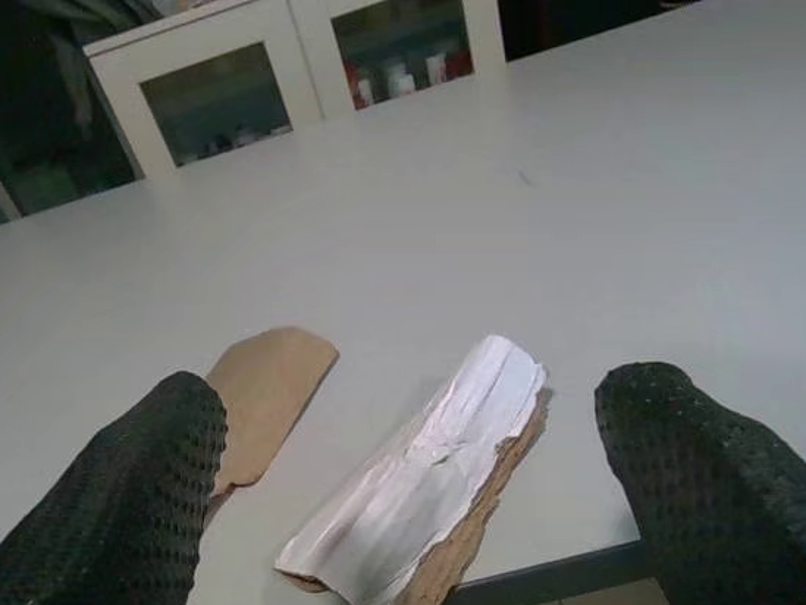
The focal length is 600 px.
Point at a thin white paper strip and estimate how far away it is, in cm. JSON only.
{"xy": [361, 544], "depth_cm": 15.5}
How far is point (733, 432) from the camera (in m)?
0.07
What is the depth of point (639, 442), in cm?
8.8
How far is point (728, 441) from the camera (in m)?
0.07
